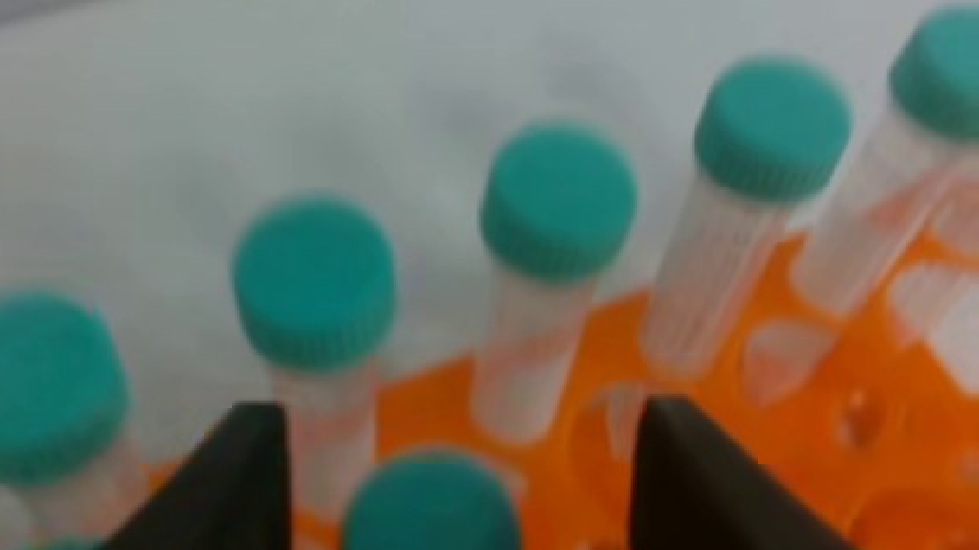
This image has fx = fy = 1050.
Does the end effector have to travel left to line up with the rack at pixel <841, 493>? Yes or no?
no
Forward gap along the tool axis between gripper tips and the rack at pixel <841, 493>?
86 millimeters
